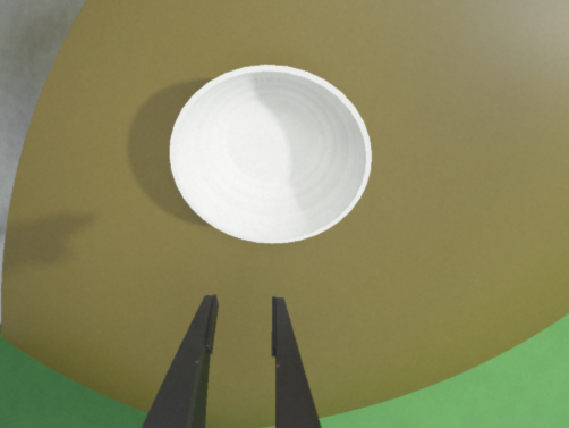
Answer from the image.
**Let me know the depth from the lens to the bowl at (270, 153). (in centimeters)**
20 centimeters

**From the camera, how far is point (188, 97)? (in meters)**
0.18 meters

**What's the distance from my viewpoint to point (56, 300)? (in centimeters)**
35 centimeters

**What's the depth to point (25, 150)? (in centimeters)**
20 centimeters

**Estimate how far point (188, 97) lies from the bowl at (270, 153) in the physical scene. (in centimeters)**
7 centimeters

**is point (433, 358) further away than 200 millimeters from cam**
yep

